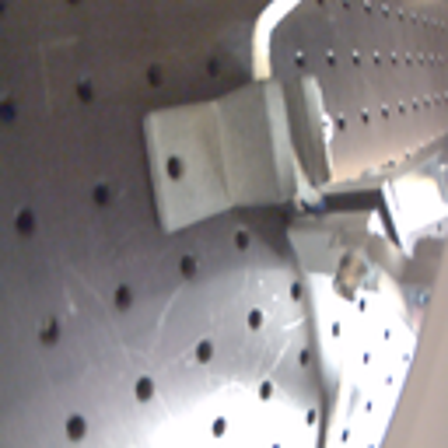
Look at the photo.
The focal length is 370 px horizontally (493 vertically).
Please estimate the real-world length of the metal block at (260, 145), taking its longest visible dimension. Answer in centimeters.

5.8 cm

